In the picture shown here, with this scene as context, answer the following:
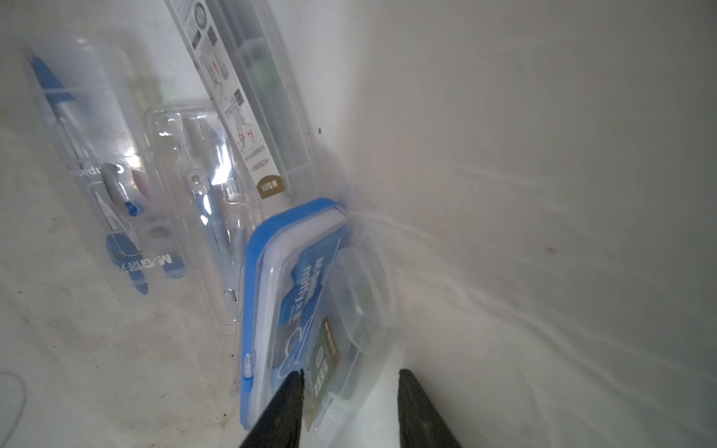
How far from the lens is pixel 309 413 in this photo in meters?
0.144

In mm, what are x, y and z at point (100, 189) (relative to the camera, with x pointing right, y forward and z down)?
(-132, 132, -21)

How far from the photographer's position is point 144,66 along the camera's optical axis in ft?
0.407

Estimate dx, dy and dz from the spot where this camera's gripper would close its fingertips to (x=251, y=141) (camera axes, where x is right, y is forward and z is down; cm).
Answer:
(-4.3, 1.3, -8.7)

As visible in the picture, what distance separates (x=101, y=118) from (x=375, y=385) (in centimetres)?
18.6

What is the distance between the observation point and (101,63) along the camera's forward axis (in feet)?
0.384

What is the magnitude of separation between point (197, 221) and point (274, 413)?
0.130 metres

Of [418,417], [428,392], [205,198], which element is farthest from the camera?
[205,198]

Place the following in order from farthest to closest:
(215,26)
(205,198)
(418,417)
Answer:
(205,198) → (215,26) → (418,417)

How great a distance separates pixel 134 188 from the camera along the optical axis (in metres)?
0.139

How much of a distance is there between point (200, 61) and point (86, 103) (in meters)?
0.062

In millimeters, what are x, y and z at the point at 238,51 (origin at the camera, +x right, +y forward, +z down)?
(-42, 94, -63)

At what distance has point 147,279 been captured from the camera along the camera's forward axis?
0.161 meters

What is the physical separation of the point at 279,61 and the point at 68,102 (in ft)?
0.337

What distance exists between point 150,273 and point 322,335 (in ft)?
0.392

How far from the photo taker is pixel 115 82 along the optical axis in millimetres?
122

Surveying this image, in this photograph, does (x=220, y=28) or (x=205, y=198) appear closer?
(x=220, y=28)

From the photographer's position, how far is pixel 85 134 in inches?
4.78

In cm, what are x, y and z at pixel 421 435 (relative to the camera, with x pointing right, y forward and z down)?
(1.9, 6.7, 5.0)

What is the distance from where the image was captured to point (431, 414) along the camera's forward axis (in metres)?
0.069

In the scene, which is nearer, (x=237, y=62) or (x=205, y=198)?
(x=237, y=62)

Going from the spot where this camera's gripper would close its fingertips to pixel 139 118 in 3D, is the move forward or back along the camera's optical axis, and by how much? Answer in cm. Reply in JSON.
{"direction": "forward", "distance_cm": 3.6}

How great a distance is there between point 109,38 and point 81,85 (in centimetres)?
2.4

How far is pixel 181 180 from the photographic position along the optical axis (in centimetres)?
14.9

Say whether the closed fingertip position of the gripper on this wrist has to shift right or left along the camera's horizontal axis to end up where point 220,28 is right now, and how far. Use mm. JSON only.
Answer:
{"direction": "left", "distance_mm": 48}

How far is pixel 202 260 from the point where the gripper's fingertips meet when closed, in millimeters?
131

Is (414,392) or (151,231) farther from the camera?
(151,231)
